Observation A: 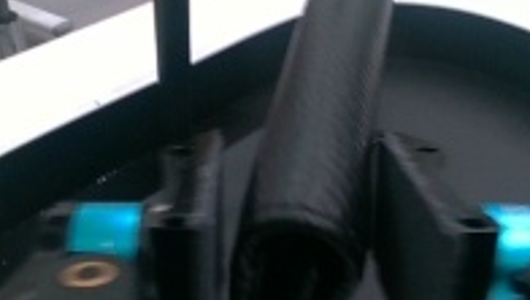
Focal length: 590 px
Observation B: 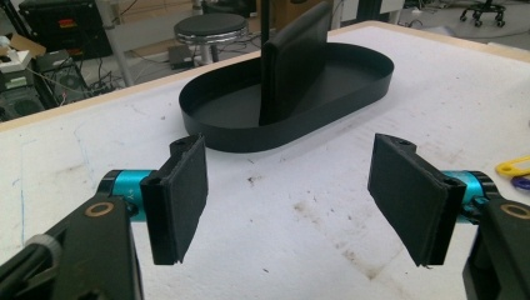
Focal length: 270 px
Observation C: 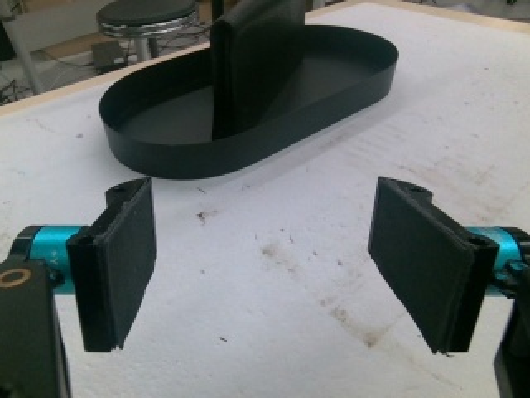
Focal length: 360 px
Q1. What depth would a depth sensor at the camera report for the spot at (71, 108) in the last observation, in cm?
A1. 34.2

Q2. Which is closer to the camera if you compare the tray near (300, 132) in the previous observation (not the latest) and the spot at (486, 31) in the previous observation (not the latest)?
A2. tray near (300, 132) in the previous observation (not the latest)

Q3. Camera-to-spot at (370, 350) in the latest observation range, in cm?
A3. 16.7

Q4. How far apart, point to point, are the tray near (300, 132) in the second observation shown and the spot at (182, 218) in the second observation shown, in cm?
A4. 21.5

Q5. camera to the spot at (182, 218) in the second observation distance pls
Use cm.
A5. 8.1

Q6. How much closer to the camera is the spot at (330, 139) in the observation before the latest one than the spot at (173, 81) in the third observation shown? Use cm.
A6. 6.9

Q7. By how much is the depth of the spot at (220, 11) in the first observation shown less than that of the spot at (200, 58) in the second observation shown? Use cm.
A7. 172.0

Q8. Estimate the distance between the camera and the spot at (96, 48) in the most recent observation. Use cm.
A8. 208.1

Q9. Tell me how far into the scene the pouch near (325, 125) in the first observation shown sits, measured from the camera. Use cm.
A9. 8.2

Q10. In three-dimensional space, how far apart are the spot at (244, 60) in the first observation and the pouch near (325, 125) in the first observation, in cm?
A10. 17.5

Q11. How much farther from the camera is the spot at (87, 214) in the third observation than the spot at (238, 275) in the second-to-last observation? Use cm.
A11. 5.3

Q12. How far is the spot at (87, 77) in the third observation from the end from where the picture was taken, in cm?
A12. 31.1

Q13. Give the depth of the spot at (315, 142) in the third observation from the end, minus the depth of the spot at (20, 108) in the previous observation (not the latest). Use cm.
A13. -107.8

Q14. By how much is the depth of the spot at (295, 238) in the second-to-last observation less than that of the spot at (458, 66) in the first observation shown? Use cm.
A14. 8.7

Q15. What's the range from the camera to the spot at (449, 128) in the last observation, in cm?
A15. 30.7

